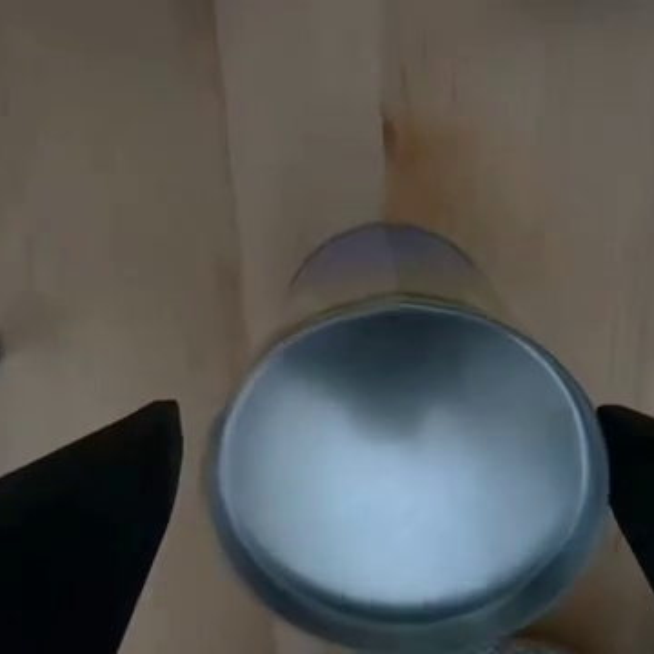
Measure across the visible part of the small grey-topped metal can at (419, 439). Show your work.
True size ≈ 6.3 cm
Endpoints: (251, 587), (533, 341)
Apparent size = √((533 - 251)² + (587 - 341)²) = 374 px
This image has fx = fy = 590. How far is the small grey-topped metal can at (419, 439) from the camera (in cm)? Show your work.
Depth = focal length · true size / apparent size = 590 · 6.3 / 374 = 9.9 cm
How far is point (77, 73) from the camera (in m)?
0.168
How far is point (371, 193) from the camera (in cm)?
17.5
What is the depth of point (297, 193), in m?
0.176
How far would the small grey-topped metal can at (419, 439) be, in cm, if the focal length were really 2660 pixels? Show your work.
Depth = focal length · true size / apparent size = 2660 · 6.3 / 374 = 44.8 cm
